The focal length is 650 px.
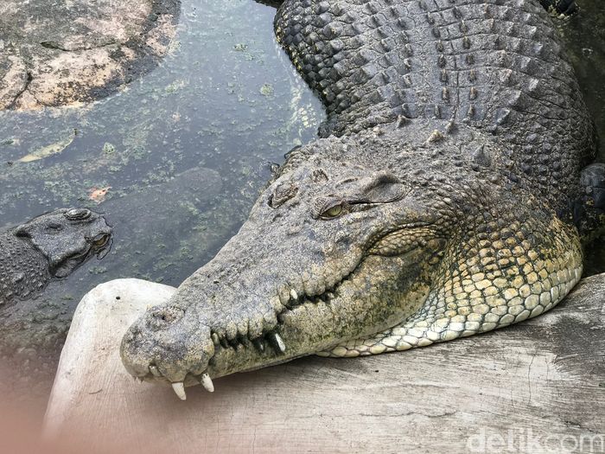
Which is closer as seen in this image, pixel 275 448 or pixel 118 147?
pixel 275 448

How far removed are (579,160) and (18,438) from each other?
12.1 ft

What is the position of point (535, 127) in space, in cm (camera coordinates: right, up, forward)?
(129, 55, 363)

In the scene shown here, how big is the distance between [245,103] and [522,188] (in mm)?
2063

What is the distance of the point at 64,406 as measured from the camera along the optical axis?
2.35 metres

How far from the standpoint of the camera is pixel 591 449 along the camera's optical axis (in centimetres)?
210

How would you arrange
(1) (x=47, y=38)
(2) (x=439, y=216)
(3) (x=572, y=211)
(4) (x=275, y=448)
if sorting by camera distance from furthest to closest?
1. (1) (x=47, y=38)
2. (3) (x=572, y=211)
3. (2) (x=439, y=216)
4. (4) (x=275, y=448)

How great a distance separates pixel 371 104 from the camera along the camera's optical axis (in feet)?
13.1

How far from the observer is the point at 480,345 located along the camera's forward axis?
2686 mm

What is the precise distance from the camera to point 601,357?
2432mm

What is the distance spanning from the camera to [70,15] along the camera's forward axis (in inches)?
191

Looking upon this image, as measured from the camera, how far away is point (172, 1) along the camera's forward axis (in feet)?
17.1

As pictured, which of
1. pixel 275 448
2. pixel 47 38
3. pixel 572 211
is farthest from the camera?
pixel 47 38

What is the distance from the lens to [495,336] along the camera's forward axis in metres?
2.76

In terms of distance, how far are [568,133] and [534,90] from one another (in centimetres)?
32

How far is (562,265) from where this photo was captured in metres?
3.08

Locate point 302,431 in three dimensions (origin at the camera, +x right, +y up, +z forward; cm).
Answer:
(0, -71, 226)

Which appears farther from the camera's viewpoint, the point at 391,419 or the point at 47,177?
the point at 47,177

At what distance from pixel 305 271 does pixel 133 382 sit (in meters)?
0.77

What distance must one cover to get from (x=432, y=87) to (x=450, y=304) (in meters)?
1.46

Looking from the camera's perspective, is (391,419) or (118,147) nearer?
(391,419)

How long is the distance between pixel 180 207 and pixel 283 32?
1863 mm

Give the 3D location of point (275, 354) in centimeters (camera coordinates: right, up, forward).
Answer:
(-10, -48, 246)
